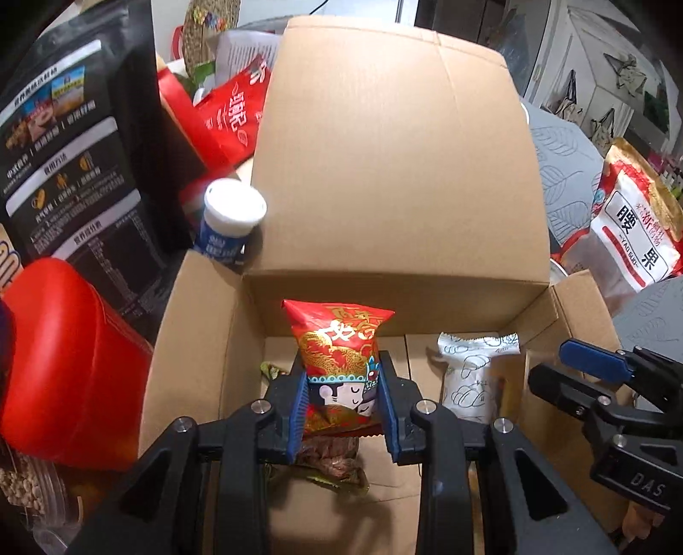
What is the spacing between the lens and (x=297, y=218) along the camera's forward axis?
5.74 inches

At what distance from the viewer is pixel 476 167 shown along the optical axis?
156 mm

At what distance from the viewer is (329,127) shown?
0.146 m

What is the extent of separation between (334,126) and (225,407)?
0.574 feet

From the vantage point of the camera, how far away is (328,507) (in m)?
0.140

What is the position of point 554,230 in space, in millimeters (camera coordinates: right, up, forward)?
(452, 123, 407)

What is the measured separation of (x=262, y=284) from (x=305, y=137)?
0.096m

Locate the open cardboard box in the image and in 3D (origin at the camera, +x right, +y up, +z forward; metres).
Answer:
(397, 171), at (0.036, 0.074, 0.151)

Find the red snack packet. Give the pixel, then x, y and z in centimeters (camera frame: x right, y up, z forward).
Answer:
(337, 346), at (-0.1, -2.2, 9.9)

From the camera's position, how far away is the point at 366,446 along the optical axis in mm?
168

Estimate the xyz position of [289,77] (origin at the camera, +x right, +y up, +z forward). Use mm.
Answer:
(-37, 154, 142)

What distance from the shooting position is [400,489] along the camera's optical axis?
5.92 inches

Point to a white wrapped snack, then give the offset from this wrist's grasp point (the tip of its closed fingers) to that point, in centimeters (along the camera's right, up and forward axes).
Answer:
(469, 371), offset (9.7, -2.7, 4.1)

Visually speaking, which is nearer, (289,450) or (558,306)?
(289,450)

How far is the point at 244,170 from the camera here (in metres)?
0.209

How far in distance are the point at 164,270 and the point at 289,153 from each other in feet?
0.389

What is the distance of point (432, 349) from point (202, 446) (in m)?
0.196

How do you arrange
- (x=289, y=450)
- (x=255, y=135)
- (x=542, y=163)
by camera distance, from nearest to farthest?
(x=289, y=450)
(x=255, y=135)
(x=542, y=163)

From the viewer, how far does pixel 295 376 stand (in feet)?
0.316

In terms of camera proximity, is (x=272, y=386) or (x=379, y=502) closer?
(x=272, y=386)
